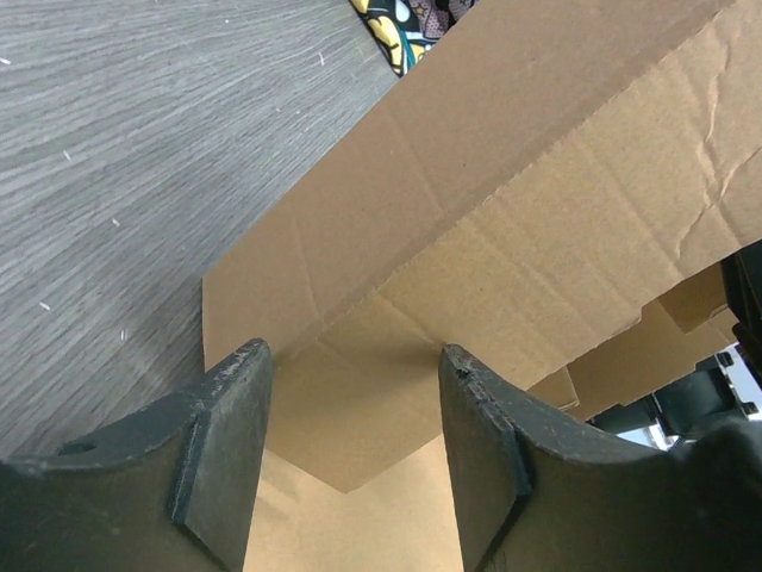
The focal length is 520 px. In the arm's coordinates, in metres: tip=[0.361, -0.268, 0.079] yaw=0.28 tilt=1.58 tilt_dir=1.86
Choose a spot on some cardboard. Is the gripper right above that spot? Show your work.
Cardboard: pixel (605, 137)
Spot straight below the gripper: (353, 350)
Offset right in the image ≈ -0.011 m (measured in the arm's xy plane; from this camera angle, the point appears right of the landing spot)
Offset up in the image ≈ 0.013 m
Image right, in the arm's axes = (cos(yaw), sin(yaw)) = (cos(0.28), sin(0.28)) = (0.961, 0.276)
Image up, in the arm's axes = (-sin(yaw), cos(yaw)) = (-0.276, 0.961)
Move = offset right · image right + offset up · image up = -0.011 · (0.961, 0.276) + 0.013 · (-0.276, 0.961) = (-0.014, 0.009) m
Target = tip + move = (0.361, -0.268) + (-0.014, 0.009) = (0.347, -0.259) m
Distance to move = √((-0.014)² + 0.009²) = 0.017 m
Lined up (within 0.02 m)? 0.017 < 0.02, so yes
